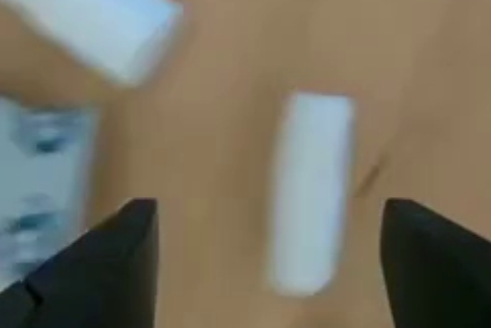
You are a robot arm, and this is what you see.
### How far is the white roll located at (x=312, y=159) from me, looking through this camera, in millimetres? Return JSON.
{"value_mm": 251}

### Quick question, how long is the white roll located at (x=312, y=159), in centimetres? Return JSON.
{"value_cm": 8}

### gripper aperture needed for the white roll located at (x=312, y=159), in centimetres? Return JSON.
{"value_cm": 3}

